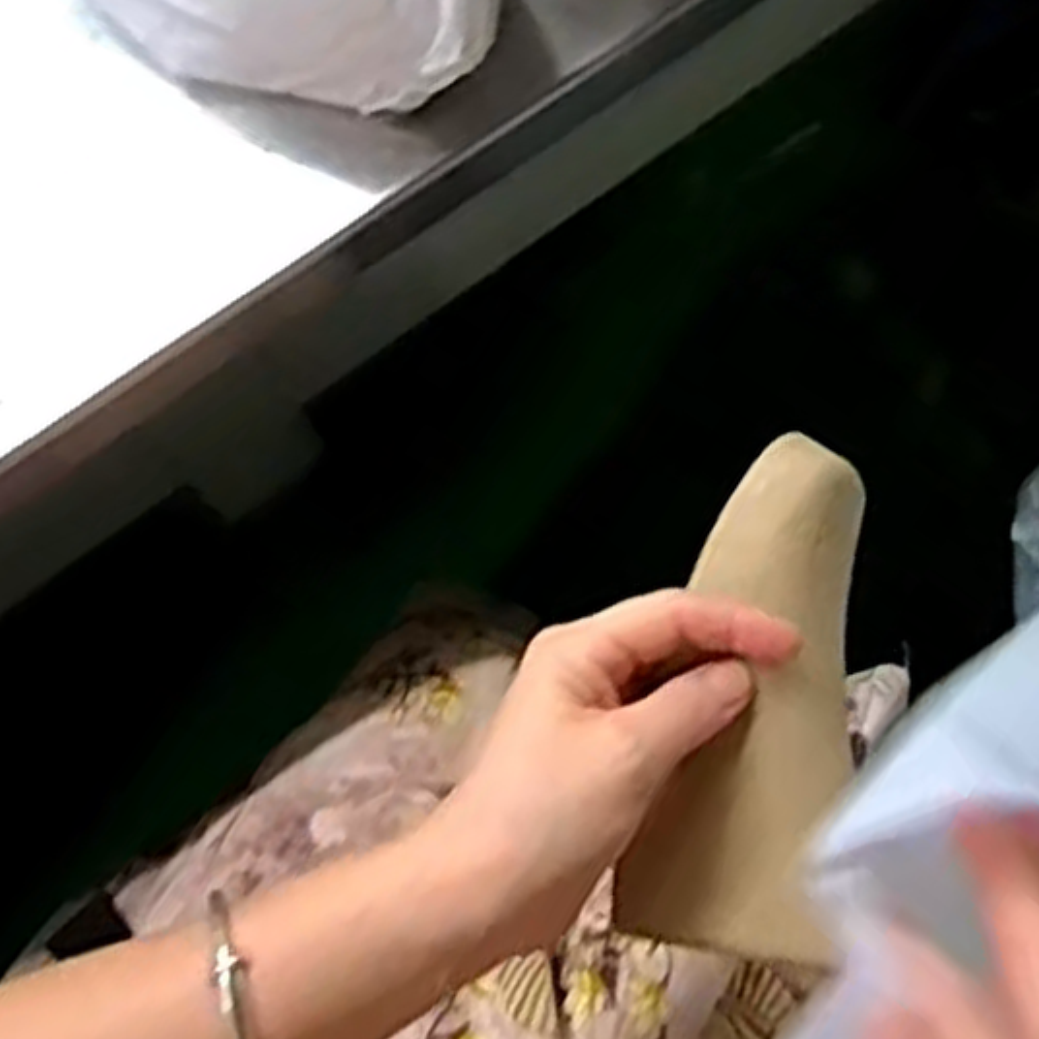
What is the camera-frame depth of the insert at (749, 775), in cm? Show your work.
Edge pixels: (779, 435), (725, 952)
True span across the line of sight: about 17.6 cm
Span in pixels = sqrt((779 - 725)^2 + (952 - 435)^2) = 520 px
Focal length: about 1350 px
Distance = focal length * true span / span in pixels = 1350 * 17.6 / 520 = 45.7 cm
